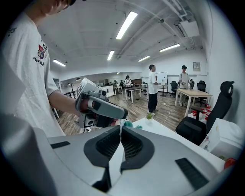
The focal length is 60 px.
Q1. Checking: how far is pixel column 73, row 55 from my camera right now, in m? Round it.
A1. 3.07 meters

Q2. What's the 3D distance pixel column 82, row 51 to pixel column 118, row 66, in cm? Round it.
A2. 320 centimeters

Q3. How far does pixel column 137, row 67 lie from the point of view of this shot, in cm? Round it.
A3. 566 centimeters

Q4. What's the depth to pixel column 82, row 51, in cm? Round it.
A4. 294 centimeters

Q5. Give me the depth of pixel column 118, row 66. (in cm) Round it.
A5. 506 centimeters

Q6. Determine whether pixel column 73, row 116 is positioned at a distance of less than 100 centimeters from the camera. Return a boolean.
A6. False

